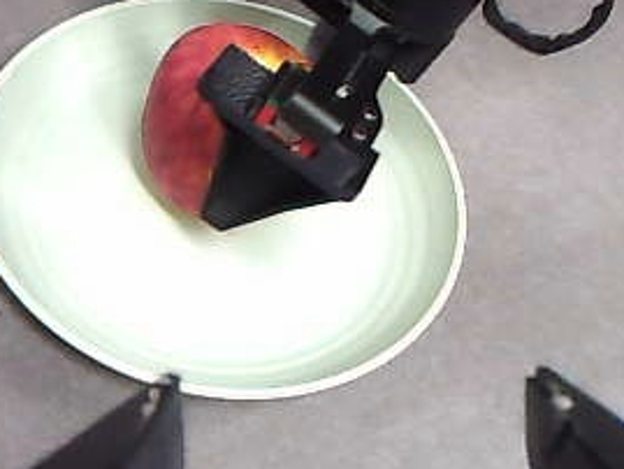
**Determine whether pixel x=202, y=449 or pixel x=520, y=272 is closer to the camera.**
Pixel x=202, y=449

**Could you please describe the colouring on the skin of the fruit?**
The skin is mostly red with a patch of yellow.

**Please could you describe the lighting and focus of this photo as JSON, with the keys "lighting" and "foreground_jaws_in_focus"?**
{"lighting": "bright", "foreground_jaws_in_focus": false}

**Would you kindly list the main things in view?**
Robot grippers, a fruit, a dish, a grey surface

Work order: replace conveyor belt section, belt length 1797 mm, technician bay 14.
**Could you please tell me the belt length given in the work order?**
The belt length given is 1797 mm.

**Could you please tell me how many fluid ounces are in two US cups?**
There are 16 US fluid ounces in two US cups.

